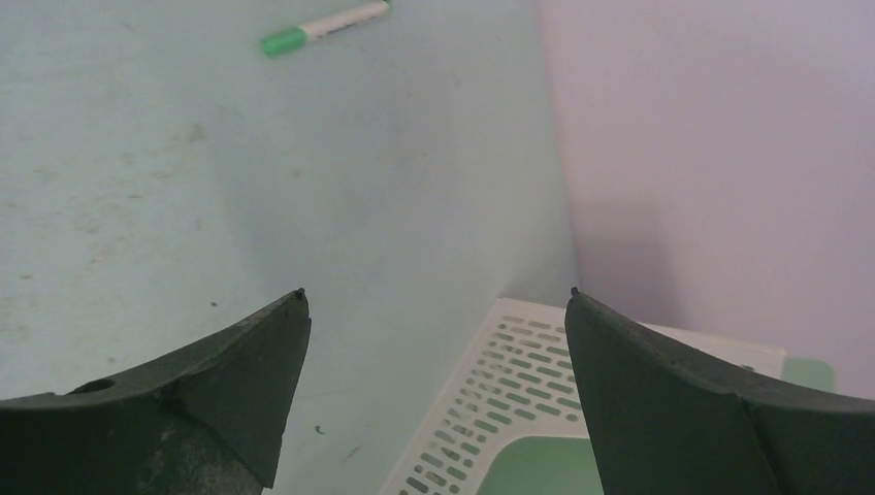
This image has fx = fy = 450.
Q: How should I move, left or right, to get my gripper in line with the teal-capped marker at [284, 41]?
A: Left.
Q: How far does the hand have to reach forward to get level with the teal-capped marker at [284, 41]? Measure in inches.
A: 8.7 inches.
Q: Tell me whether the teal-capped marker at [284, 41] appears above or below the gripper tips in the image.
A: Above.
